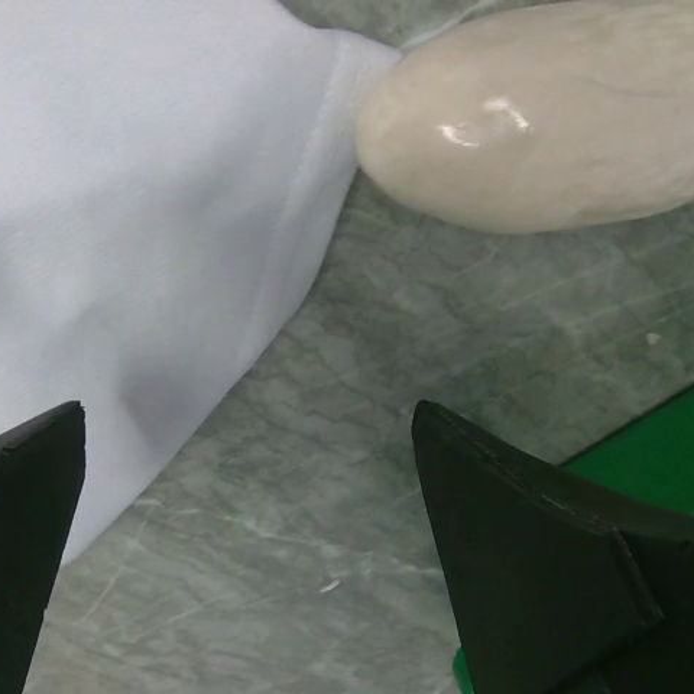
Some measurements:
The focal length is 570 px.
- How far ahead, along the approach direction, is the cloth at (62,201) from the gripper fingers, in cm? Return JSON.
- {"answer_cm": 4.7}
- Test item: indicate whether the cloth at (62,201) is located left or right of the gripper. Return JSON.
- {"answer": "left"}
